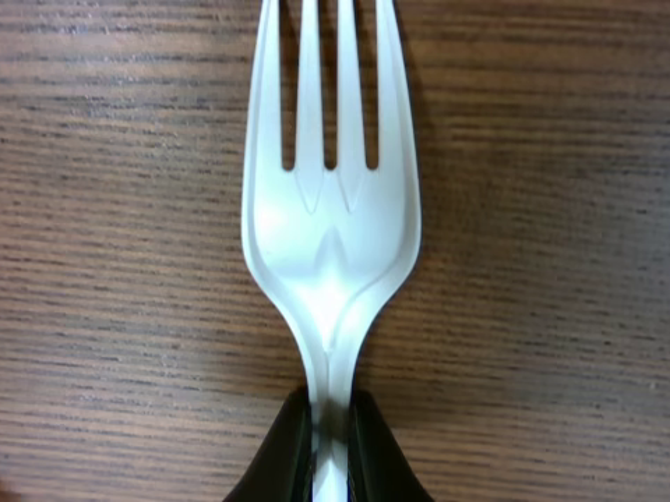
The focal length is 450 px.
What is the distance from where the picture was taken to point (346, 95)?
0.251 ft

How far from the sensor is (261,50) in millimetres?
76

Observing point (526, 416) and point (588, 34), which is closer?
point (588, 34)

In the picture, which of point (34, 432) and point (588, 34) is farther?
point (34, 432)

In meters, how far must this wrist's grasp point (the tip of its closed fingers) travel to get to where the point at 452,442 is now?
0.031

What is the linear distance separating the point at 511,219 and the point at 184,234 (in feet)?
0.210

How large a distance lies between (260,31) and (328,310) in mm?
50

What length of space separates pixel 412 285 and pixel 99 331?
66 millimetres

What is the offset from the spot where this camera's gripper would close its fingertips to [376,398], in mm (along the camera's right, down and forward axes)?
(10, -2, 3)

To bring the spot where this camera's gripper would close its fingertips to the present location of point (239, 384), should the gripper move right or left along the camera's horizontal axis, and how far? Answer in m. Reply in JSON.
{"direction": "left", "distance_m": 0.020}

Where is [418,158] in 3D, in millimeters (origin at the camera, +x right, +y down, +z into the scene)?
(15, -17, 84)

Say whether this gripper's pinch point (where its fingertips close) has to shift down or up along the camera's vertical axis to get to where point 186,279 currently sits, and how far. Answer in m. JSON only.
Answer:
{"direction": "up", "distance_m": 0.028}

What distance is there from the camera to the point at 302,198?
8.0cm

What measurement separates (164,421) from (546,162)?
97 mm

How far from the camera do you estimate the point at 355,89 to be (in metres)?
0.076

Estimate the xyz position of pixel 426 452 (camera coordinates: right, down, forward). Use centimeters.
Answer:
(2.1, 4.6, 10.3)

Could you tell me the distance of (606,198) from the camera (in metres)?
0.088

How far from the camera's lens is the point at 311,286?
84 mm

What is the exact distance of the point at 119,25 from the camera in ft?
0.258

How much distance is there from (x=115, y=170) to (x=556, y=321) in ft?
0.307

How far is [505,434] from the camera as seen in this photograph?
0.335ft

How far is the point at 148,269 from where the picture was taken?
0.091m

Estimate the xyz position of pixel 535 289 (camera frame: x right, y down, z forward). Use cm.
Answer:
(4.1, 0.8, 9.2)

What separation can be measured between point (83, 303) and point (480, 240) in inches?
3.22
